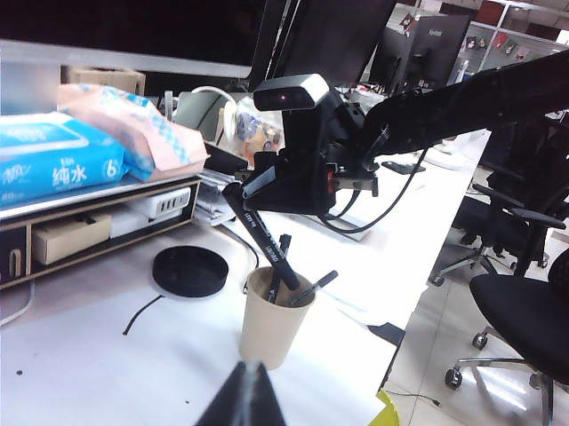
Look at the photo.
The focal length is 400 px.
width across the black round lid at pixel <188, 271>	10 centimeters
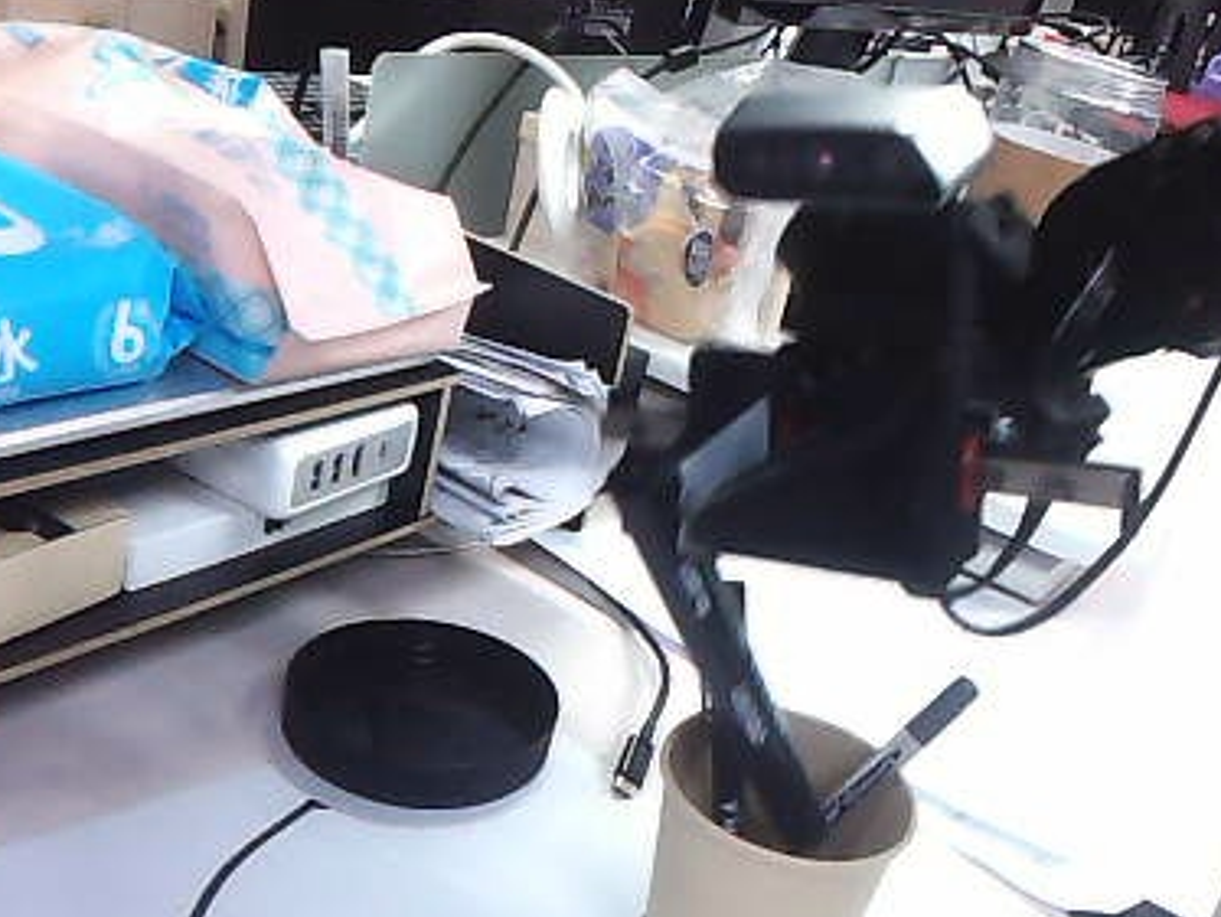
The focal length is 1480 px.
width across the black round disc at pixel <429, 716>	10 centimeters
